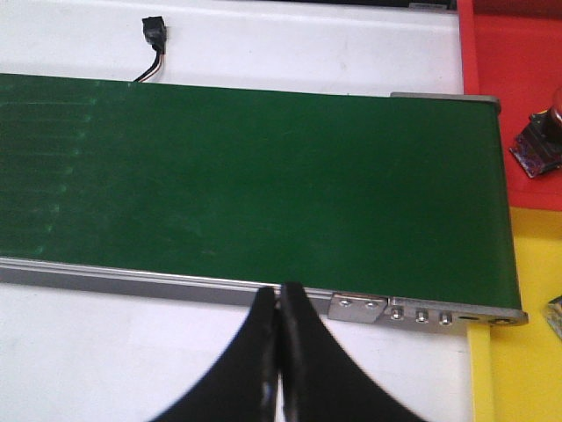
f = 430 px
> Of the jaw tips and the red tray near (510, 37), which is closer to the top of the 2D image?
The red tray near (510, 37) is closer to the top edge than the jaw tips.
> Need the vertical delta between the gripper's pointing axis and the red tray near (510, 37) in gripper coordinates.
Looks like 7.1 cm up.
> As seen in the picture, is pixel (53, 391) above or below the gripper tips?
In the picture, pixel (53, 391) is below the gripper tips.
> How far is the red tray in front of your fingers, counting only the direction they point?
36.2 cm more.
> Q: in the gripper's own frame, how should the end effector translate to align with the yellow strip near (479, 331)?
Move 12.7 cm right and 11.0 cm down.
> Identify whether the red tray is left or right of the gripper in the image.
Right, as far as I can tell.
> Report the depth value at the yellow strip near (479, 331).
Somewhere near 28.5 cm.
